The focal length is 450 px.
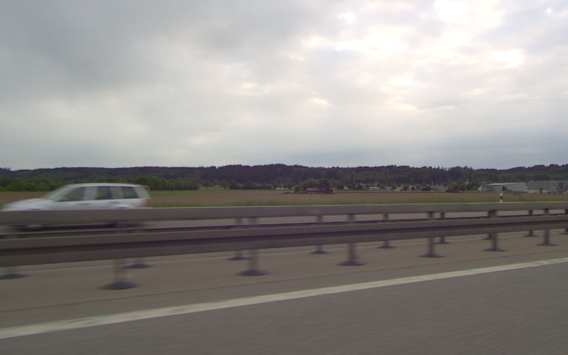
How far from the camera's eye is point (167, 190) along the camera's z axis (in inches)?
638

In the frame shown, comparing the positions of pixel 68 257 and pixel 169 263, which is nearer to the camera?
pixel 68 257

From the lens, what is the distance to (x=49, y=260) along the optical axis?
18.5 feet

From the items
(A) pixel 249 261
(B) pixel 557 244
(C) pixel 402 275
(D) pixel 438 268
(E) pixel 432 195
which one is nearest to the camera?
(C) pixel 402 275

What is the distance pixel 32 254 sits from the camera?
220 inches

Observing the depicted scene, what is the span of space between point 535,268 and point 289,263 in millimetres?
4267

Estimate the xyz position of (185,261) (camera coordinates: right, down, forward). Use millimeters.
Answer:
(-1891, 1571, 8800)

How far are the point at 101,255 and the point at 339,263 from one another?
3.92m

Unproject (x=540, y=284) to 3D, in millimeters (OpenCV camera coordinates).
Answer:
(3642, 1456, 6154)

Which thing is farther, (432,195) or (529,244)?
(432,195)

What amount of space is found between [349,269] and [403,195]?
23322mm

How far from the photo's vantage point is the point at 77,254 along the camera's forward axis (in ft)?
18.9

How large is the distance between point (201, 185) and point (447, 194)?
68.8 ft

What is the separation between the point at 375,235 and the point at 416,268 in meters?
0.98

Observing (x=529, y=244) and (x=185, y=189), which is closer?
(x=529, y=244)

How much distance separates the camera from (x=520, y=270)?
23.5 feet

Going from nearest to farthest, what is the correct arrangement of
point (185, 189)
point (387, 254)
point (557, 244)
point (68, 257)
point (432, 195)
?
point (68, 257), point (387, 254), point (557, 244), point (185, 189), point (432, 195)

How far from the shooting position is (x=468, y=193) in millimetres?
33234

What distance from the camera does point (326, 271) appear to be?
7.07 metres

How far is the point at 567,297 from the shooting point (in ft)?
18.0

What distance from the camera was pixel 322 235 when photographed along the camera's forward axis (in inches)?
298

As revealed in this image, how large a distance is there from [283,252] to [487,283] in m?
4.97

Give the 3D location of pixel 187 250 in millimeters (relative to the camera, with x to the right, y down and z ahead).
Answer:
(-1353, 1001, 6432)
